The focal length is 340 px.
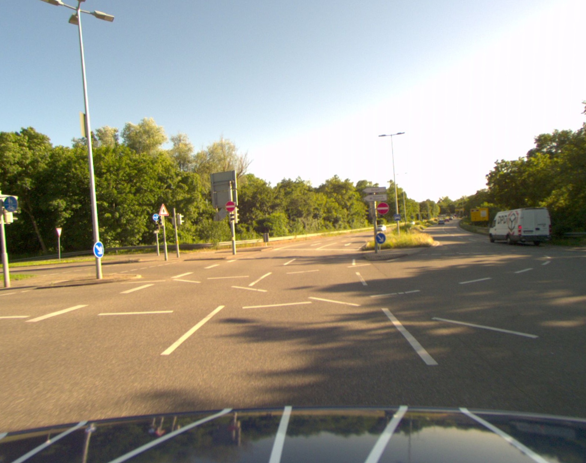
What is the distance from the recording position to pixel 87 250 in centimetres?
3332

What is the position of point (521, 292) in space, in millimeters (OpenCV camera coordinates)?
(5433, 1458, 8213)

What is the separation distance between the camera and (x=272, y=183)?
58667 mm

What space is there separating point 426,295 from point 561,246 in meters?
19.4

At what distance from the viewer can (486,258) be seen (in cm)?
1560

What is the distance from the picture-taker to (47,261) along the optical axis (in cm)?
2888

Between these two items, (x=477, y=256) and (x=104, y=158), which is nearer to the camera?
(x=477, y=256)

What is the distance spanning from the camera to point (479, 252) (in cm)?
1844

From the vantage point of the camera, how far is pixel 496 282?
9.55 meters

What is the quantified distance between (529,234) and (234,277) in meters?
19.7

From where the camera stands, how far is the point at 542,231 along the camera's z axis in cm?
2176

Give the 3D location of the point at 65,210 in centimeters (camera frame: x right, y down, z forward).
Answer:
(-2192, -201, 3237)

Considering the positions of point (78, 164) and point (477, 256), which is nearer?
point (477, 256)

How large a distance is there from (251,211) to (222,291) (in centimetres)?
4482

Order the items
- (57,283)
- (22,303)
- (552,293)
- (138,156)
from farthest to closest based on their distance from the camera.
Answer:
(138,156)
(57,283)
(22,303)
(552,293)

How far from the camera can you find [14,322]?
7.11 m

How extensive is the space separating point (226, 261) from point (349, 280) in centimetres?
1000

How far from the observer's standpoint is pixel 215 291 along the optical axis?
10.1 meters

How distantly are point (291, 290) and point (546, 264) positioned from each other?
9.93m

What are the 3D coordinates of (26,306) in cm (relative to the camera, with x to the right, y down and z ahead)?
(-702, 198, 882)

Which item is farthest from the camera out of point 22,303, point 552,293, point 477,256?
point 477,256

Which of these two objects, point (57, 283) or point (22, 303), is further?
point (57, 283)

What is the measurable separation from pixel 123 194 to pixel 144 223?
408 cm
